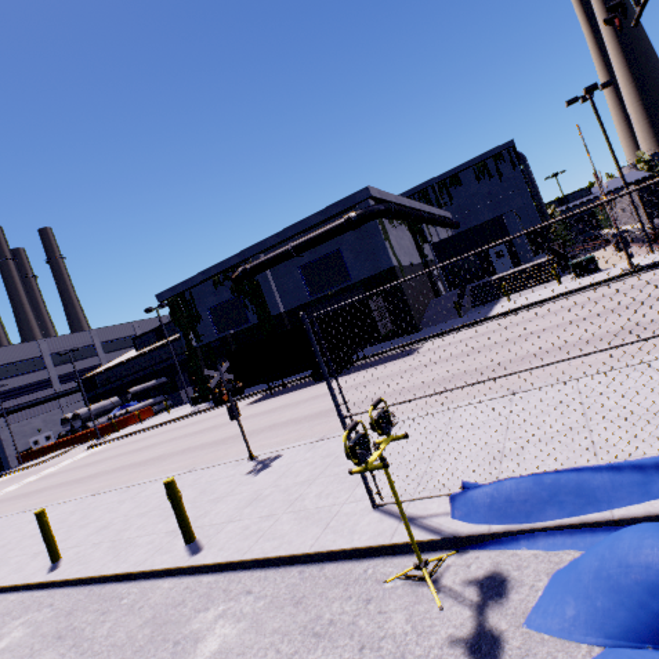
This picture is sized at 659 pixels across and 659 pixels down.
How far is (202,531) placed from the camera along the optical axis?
28.2 feet

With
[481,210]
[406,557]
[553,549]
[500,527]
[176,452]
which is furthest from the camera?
[481,210]

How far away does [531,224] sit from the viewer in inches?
2106

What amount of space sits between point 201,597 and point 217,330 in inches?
1332

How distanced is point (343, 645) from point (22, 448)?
219ft

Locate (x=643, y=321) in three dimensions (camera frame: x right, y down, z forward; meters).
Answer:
(8.86, -0.27, 12.38)

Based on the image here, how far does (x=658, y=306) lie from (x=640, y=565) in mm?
12940

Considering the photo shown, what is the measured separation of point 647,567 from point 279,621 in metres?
3.80

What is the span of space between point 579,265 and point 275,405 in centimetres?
1944

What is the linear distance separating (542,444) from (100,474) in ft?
74.2

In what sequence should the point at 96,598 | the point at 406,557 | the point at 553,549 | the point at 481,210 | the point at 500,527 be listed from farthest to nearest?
the point at 481,210 → the point at 96,598 → the point at 406,557 → the point at 500,527 → the point at 553,549

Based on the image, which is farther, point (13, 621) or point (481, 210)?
point (481, 210)

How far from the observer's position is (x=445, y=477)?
6.85 metres

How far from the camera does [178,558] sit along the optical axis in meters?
7.72

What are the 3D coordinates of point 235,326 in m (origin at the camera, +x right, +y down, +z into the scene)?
(-8.06, -0.35, 38.20)

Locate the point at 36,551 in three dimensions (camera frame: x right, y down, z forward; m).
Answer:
(-7.45, 5.62, 11.69)

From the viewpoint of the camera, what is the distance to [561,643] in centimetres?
357

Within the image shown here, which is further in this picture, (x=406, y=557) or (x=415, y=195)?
(x=415, y=195)

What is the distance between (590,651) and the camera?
3414mm

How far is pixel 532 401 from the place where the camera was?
8642 mm

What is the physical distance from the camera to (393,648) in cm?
419

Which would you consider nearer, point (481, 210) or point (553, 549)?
point (553, 549)

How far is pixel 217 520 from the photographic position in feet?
29.1
